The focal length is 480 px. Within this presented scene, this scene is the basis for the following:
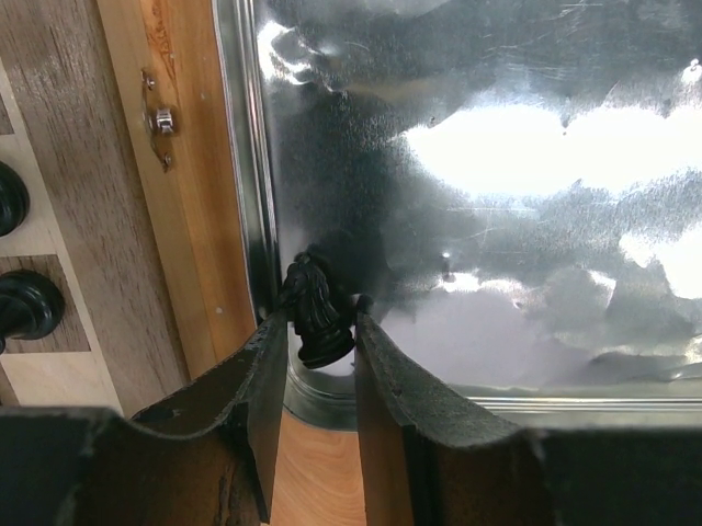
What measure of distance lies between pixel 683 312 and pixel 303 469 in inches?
5.48

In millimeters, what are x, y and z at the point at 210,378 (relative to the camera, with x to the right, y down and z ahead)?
(-28, 23, 91)

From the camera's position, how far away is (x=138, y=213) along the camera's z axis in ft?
0.38

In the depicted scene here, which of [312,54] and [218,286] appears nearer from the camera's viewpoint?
[312,54]

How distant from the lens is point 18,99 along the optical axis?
102 mm

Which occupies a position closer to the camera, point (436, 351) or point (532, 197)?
point (532, 197)

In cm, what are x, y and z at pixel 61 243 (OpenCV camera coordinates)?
(-7.4, -0.5, 11.7)

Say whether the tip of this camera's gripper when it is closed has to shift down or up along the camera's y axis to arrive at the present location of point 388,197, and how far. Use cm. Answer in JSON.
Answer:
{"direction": "up", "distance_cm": 3.7}

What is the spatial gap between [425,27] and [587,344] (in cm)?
10.4

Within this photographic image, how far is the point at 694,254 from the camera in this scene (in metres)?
0.14

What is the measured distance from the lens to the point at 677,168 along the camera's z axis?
0.12 meters

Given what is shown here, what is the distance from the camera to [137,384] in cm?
13.6

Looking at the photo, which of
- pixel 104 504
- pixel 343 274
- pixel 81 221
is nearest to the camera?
pixel 104 504

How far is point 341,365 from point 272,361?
0.191 ft

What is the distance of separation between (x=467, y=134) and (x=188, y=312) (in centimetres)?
9.3

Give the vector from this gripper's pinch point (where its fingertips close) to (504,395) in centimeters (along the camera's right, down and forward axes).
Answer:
(6.0, 2.4, 0.9)

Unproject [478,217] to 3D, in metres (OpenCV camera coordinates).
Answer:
(0.035, -0.012, 0.132)

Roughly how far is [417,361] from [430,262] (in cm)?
3.5

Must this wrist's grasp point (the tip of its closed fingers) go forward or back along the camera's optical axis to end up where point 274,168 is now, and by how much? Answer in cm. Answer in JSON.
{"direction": "back", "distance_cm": 2.2}

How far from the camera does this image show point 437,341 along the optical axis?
0.490 ft

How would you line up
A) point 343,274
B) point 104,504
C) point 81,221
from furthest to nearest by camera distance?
point 343,274, point 81,221, point 104,504

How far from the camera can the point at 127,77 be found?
10.8 centimetres

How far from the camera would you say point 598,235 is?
13.3cm

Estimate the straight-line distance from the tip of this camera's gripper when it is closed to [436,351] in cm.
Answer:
3.8

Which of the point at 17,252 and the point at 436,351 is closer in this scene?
the point at 17,252

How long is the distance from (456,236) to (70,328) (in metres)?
0.11

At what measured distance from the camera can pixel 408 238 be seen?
0.14 metres
